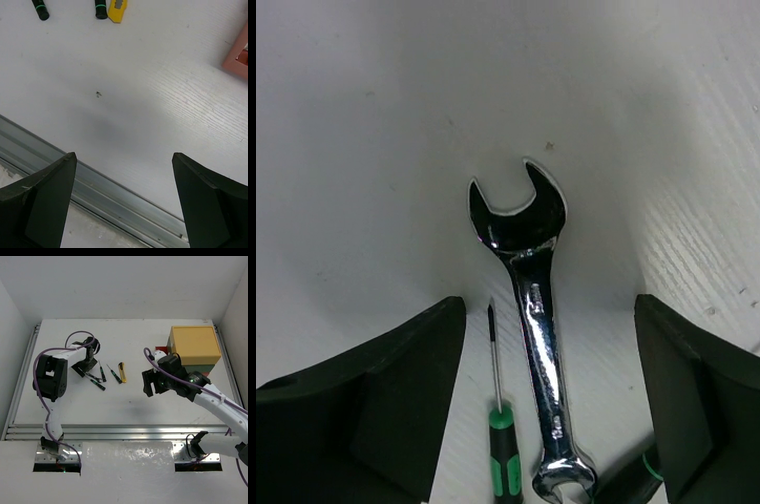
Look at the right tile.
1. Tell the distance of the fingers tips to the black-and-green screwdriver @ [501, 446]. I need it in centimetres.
7 centimeters.
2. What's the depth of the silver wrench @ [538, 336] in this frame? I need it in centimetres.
15 centimeters.
